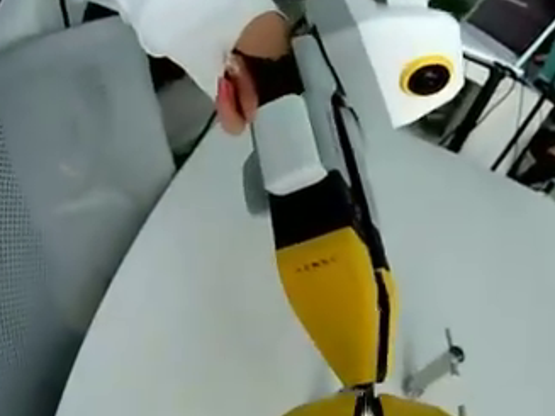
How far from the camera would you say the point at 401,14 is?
0.443 ft

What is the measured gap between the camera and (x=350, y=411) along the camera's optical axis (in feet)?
0.29

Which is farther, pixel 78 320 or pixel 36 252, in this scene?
pixel 78 320

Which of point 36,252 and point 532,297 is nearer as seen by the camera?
point 36,252

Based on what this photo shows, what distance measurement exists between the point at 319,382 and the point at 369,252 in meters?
0.16

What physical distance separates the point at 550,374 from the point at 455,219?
0.749 feet

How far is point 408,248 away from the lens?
0.36m

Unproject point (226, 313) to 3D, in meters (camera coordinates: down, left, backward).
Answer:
(0.077, 0.039, -0.259)

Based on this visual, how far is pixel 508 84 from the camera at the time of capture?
1.67 meters

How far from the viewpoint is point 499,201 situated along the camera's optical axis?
0.49 m

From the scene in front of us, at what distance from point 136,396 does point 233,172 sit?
24.6cm

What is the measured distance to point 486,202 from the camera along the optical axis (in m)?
0.48

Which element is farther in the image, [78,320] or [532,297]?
[532,297]

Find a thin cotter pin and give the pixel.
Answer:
(365, 410)

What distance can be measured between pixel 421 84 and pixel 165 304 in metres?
0.22

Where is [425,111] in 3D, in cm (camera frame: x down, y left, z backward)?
(-5.2, -7.6, -17.4)

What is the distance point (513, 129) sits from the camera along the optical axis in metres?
1.74

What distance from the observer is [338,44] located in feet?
0.46
